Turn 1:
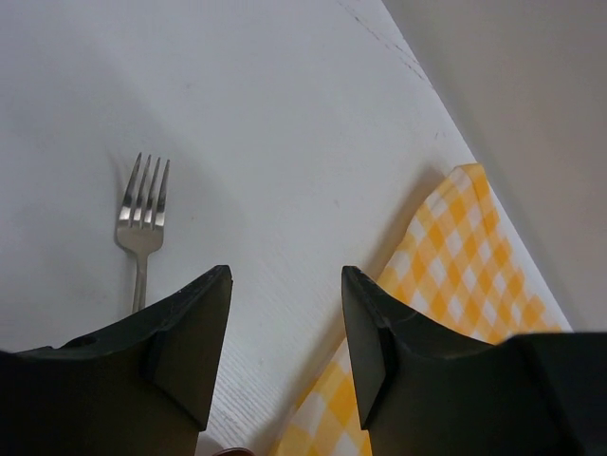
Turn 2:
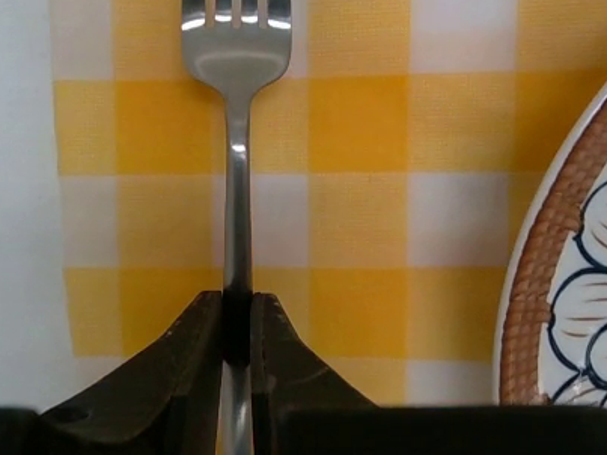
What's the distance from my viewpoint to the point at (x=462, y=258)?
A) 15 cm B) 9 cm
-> A) 15 cm
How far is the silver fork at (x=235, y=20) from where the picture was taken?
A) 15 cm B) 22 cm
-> A) 15 cm
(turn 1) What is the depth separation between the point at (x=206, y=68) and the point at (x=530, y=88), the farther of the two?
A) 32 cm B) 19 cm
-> B) 19 cm
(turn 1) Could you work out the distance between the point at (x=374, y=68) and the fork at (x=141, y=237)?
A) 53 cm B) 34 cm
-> B) 34 cm
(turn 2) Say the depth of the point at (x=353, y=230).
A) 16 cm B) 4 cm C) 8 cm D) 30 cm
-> A) 16 cm
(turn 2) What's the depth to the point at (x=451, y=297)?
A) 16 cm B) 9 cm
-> A) 16 cm
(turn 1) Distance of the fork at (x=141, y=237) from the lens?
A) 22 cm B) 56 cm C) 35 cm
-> A) 22 cm
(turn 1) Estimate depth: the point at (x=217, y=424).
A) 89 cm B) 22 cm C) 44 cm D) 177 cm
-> B) 22 cm
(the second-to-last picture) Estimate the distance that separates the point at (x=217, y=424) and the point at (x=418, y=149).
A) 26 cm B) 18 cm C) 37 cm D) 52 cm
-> C) 37 cm
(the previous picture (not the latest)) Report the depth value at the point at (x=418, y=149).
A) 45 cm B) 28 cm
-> A) 45 cm
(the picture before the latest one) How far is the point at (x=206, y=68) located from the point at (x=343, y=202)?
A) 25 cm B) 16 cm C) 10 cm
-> B) 16 cm
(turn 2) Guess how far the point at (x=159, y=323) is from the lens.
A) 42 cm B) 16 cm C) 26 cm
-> B) 16 cm
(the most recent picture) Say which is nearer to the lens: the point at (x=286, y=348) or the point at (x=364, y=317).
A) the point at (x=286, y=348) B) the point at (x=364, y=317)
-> A) the point at (x=286, y=348)
